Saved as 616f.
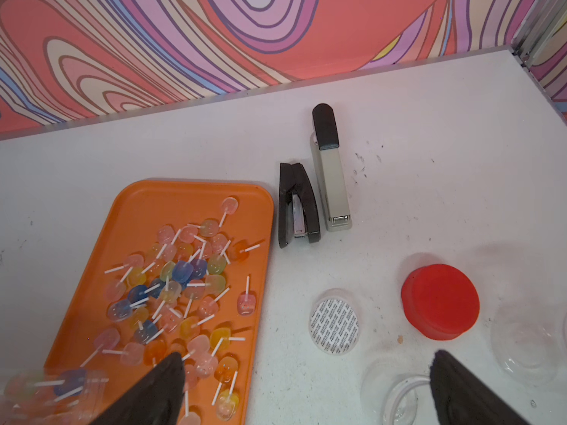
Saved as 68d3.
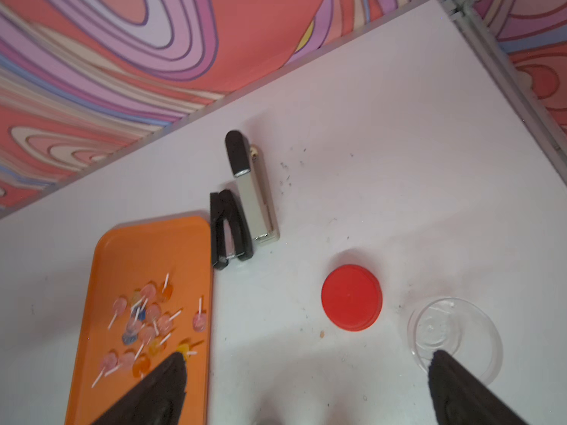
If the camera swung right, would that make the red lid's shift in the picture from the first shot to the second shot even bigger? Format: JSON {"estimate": "yes"}
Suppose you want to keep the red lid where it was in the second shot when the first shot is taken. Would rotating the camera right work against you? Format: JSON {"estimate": "no"}
